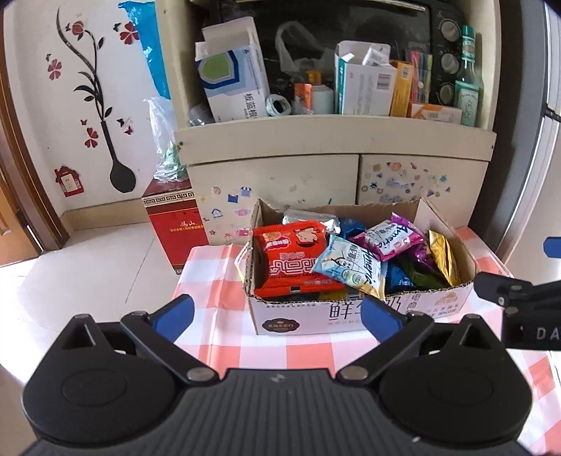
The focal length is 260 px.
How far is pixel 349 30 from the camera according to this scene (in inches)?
12.32

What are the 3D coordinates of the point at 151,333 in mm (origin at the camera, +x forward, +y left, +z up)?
(77, 43, -33)

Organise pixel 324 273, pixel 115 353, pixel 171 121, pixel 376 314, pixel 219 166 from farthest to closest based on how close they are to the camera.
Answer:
pixel 171 121
pixel 219 166
pixel 324 273
pixel 376 314
pixel 115 353

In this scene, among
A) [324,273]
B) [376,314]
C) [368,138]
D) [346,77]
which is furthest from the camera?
[368,138]

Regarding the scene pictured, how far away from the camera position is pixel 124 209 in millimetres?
986

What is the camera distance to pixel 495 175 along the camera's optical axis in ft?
1.325

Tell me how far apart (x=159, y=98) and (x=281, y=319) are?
588mm

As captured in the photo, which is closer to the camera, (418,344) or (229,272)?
(418,344)

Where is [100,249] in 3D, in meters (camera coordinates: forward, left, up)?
(0.915, 0.744, -0.060)

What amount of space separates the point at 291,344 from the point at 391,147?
0.308m

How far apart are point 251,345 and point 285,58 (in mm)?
422

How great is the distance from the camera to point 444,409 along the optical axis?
4.0cm

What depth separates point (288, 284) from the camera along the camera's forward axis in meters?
0.273

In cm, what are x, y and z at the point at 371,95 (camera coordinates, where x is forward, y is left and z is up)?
(30.7, -12.9, 19.3)

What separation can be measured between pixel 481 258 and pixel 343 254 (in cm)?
30.7

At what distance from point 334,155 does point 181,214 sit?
0.435 m

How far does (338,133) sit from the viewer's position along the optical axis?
1.121 ft

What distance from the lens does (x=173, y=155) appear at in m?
0.599

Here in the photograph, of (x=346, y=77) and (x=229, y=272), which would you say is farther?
(x=229, y=272)

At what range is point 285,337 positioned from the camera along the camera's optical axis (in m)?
0.301

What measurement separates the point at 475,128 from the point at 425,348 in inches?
16.98

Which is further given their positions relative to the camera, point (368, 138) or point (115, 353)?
point (368, 138)

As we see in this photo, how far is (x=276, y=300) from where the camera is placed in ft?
0.938
